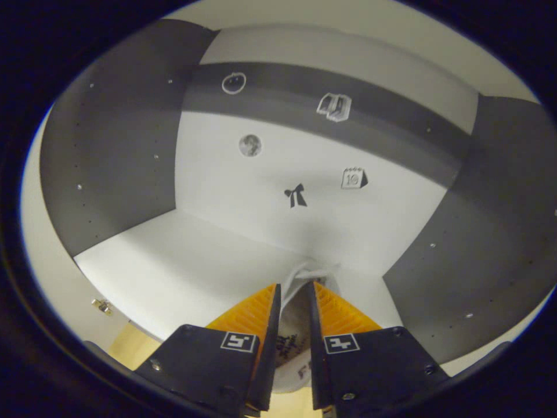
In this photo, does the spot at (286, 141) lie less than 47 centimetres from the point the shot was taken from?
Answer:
yes
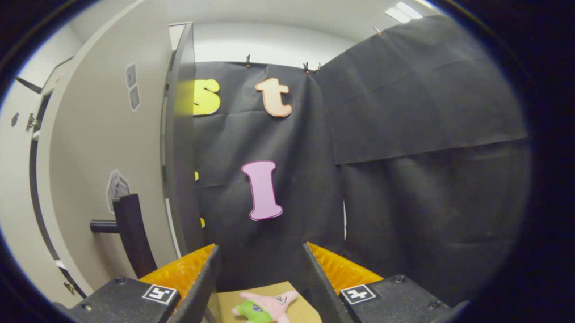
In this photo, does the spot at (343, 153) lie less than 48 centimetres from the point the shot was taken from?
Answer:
no
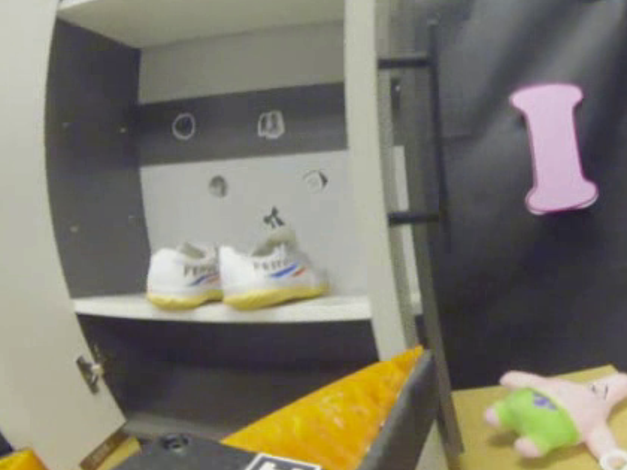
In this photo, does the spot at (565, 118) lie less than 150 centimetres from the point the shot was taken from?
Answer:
yes
